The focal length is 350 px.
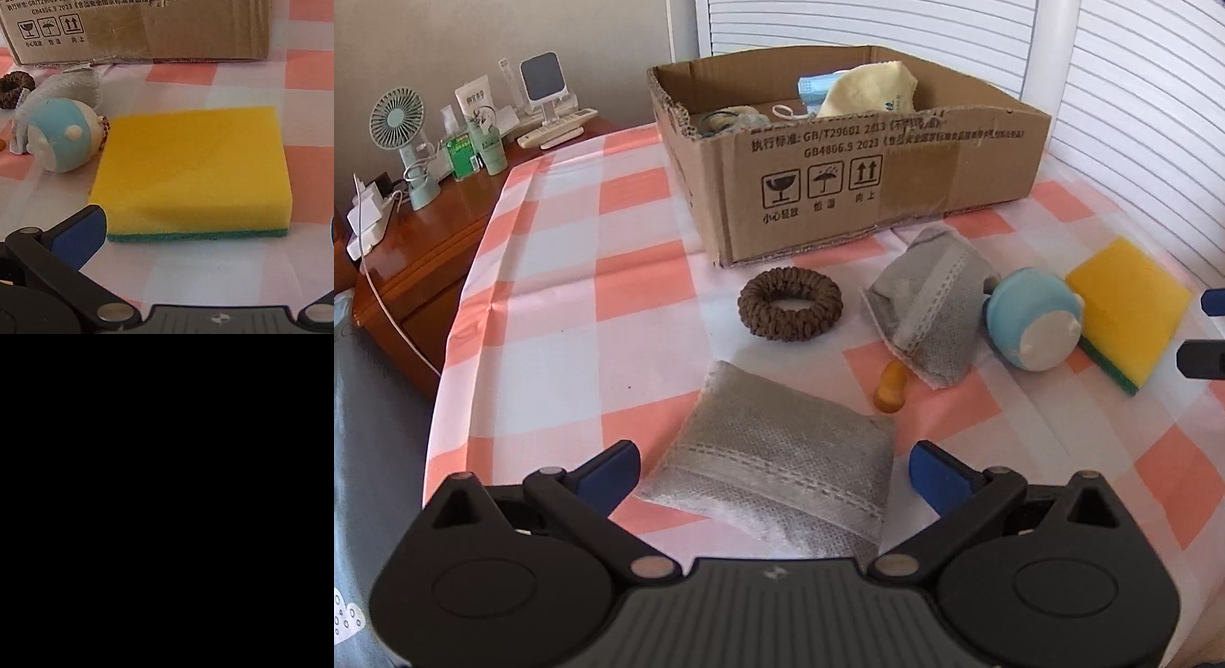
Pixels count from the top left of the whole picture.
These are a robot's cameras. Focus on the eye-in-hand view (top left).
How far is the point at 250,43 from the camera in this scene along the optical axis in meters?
0.255

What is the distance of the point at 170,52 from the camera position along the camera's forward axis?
0.281 meters

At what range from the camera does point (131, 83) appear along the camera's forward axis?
28.3 cm

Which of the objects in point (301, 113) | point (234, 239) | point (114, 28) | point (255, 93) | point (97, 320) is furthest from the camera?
point (114, 28)

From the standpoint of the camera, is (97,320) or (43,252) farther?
(43,252)

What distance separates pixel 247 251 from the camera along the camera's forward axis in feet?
0.568

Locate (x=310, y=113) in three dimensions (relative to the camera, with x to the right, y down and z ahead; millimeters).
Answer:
(98, -36, 225)

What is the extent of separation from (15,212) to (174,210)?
0.380 feet

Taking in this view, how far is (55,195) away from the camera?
8.71 inches

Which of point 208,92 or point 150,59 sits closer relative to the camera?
point 208,92

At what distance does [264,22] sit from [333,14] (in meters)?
0.126

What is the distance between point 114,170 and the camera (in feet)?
0.607

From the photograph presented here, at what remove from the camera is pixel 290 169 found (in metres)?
0.199

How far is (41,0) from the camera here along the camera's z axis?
0.859 ft

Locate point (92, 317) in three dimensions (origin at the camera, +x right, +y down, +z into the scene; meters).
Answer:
(-0.014, 0.028, 0.060)

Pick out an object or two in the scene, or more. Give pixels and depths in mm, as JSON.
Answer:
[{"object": "cardboard box", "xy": [162, 28], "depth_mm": 263}]

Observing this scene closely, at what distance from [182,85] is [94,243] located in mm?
177

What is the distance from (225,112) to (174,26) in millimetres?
103
